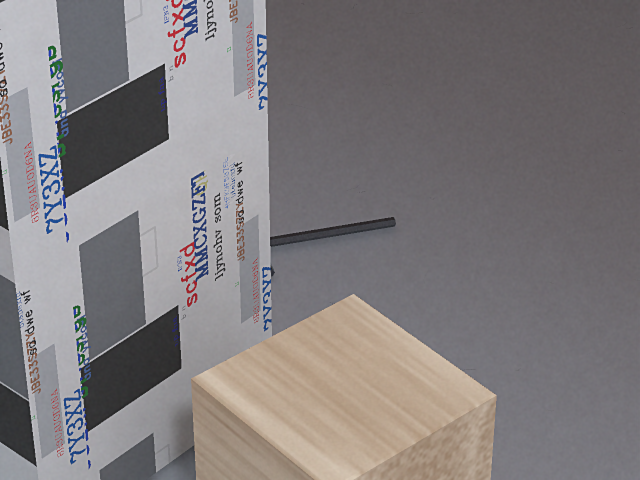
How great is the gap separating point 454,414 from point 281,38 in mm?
300

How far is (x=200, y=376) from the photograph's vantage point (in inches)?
19.60

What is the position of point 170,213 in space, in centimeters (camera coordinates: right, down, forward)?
(-4.0, -0.7, 50.6)

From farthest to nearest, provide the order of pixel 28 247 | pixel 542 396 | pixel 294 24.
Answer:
pixel 294 24, pixel 542 396, pixel 28 247

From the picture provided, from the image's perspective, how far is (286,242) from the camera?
64.0cm

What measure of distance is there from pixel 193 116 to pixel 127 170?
0.025 m

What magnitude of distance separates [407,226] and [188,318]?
0.456 ft

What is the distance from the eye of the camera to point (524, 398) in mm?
577

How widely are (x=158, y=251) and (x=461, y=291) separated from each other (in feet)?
0.472

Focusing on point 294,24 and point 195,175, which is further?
point 294,24

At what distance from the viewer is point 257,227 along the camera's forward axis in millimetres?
540

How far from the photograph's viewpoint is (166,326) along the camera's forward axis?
1.722ft

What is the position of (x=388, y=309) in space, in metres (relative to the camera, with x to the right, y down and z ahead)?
(0.022, 0.022, 0.613)

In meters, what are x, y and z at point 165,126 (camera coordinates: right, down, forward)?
(-0.040, -0.029, 0.490)

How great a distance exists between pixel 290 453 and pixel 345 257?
0.170 meters

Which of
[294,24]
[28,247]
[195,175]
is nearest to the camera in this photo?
[28,247]

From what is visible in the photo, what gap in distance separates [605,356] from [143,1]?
0.682 ft

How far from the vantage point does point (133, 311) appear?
20.11 inches

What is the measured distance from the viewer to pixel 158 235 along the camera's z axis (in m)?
0.506

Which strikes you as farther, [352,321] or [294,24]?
[294,24]

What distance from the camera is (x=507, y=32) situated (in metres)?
0.758

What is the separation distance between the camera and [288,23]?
30.09 inches
